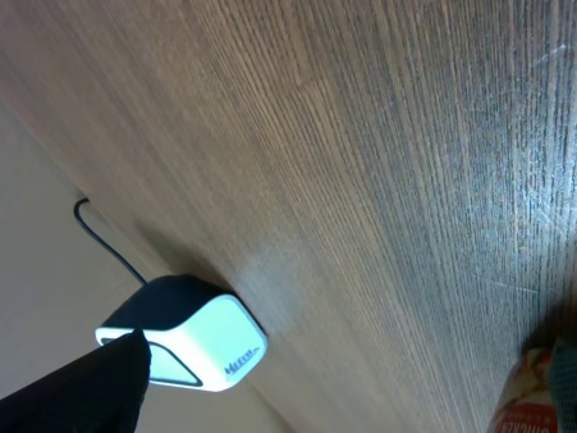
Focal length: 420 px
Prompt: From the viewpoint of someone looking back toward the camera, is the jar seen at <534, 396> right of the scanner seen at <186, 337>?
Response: no

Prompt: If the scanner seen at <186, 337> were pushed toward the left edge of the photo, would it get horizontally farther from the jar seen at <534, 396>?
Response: yes

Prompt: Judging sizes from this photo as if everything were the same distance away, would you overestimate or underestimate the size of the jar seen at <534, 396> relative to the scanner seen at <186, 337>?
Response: overestimate

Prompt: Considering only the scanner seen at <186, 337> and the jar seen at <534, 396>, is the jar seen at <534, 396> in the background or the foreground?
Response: the foreground

